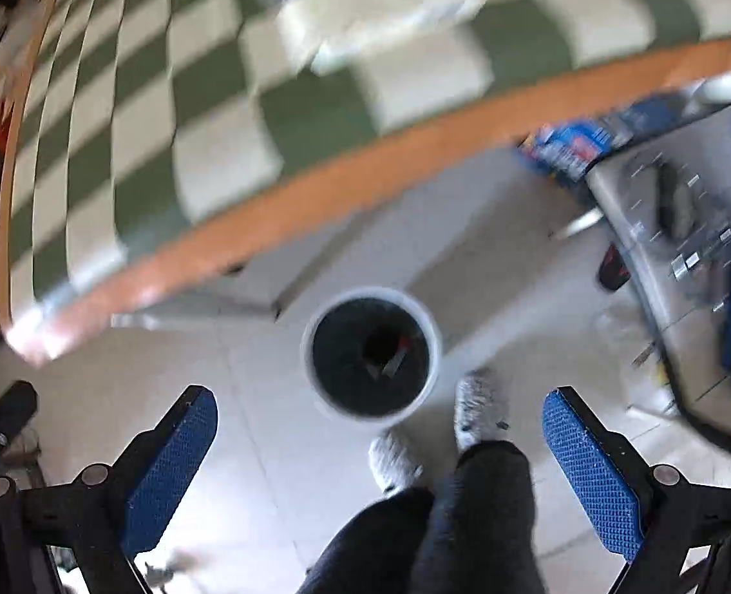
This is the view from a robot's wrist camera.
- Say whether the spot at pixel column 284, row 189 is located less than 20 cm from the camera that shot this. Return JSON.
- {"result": false}
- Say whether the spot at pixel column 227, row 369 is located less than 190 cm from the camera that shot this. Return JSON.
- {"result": true}
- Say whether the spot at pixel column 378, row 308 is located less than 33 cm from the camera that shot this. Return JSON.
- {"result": false}
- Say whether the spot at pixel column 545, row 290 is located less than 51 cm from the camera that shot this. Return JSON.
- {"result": false}
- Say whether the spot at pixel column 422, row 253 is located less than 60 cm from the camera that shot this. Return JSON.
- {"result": false}
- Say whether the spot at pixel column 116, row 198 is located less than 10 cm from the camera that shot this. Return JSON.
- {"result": false}
